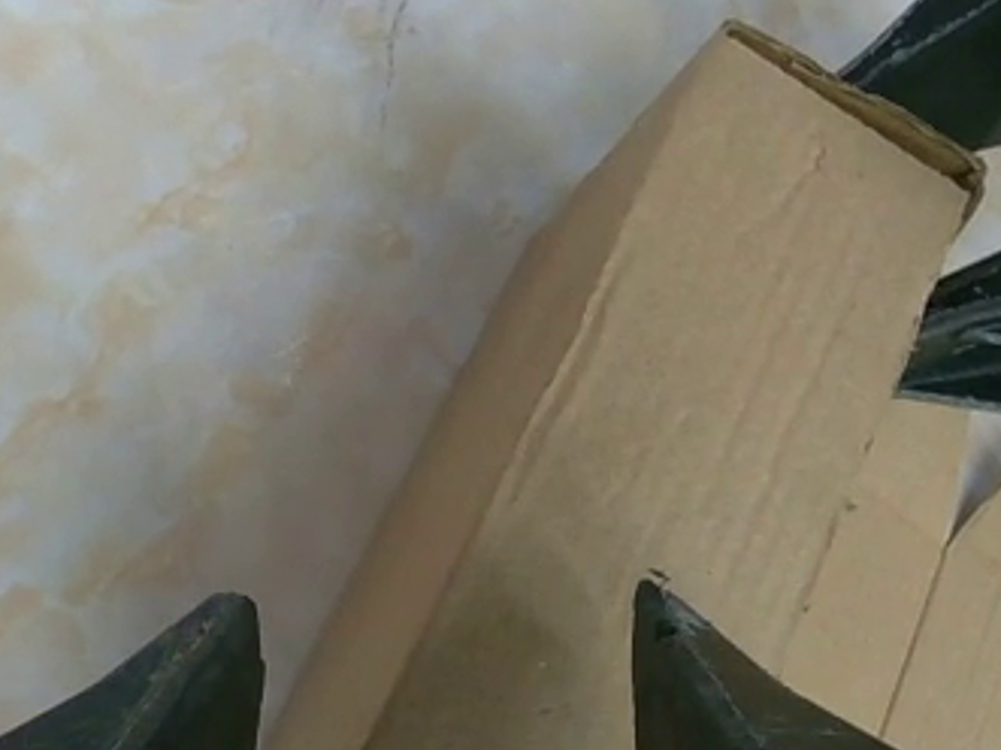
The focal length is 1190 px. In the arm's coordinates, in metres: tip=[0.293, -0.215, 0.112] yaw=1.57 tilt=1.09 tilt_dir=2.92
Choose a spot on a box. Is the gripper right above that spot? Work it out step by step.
Box: pixel (675, 385)
Spot straight below the gripper: (418, 625)
Gap right in the image: about 0.039 m
Gap up in the image: about 0.036 m
Image right, in the arm's axes = (cos(yaw), sin(yaw)) = (cos(1.57), sin(1.57)) = (0.001, 1.000)
Image up, in the arm's axes = (-sin(yaw), cos(yaw)) = (-1.000, 0.001)
Move = gap right * image right + gap up * image up = 0.039 * (0.001, 1.000) + 0.036 * (-1.000, 0.001) = (-0.036, 0.039) m
Target = tip + move = (0.293, -0.215) + (-0.036, 0.039) = (0.257, -0.176) m
Distance to move = sqrt((-0.036)^2 + 0.039^2) = 0.053 m
Lined up (within 0.02 m)? 0.053 >= 0.02, so no
